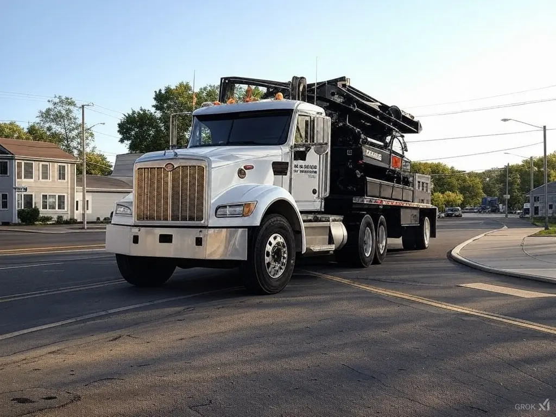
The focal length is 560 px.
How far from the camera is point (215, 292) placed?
29.2ft

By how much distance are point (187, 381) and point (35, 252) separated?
13869mm

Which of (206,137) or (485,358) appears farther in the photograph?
(206,137)

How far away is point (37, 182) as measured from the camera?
5009 cm

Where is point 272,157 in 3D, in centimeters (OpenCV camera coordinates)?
(-9, -87, 950)

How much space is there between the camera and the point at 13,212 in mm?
47344

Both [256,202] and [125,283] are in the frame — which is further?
[125,283]

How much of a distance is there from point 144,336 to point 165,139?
59.9 metres

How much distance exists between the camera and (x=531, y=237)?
23.1 m

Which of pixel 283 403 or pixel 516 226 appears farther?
pixel 516 226

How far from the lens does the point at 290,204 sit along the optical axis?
9195 millimetres

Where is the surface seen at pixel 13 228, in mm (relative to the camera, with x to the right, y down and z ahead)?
(-19087, 1429, 40594)

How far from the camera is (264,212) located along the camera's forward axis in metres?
8.33

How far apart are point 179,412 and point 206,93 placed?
6276cm

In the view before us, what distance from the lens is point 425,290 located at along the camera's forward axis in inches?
361

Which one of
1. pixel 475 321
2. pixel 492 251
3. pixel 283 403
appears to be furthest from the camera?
pixel 492 251

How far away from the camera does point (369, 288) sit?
369 inches

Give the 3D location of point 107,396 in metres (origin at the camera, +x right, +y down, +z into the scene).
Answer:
(-1.24, 1.36, 4.08)

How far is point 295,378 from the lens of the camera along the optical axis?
178 inches

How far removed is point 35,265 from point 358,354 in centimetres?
959

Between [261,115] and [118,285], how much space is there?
3922 mm

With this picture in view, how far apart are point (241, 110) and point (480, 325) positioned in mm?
5718

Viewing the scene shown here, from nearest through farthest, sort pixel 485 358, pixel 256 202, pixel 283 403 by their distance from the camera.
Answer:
pixel 283 403 < pixel 485 358 < pixel 256 202
